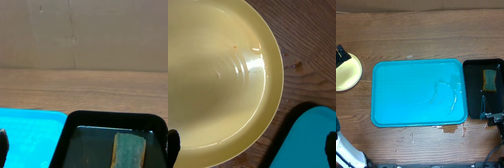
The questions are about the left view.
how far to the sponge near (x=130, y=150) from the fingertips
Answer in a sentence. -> Measured at the fingertips, my distance to the sponge near (x=130, y=150) is 0.208 m.
